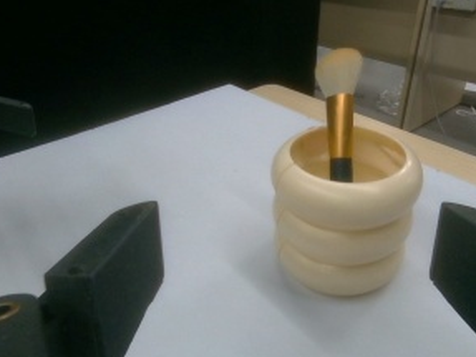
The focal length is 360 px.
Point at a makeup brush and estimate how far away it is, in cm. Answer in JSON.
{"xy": [337, 68], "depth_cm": 25.5}
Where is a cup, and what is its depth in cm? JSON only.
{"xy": [342, 220], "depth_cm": 22.1}
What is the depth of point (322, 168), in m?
0.30
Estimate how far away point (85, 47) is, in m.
0.74
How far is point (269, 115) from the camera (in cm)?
53.0
